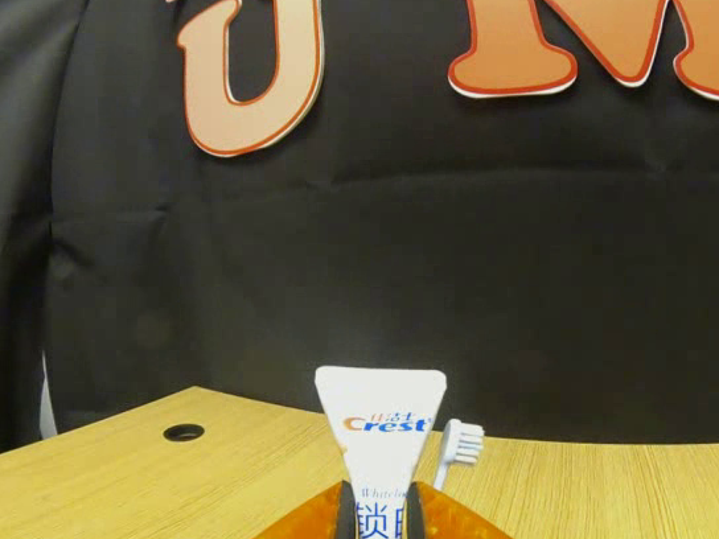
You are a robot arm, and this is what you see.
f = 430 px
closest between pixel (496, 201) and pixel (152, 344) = pixel (496, 201)
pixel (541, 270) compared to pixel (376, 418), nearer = pixel (376, 418)
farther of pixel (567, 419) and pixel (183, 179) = pixel (183, 179)
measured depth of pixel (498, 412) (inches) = 16.0
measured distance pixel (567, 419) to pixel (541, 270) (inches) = 7.1
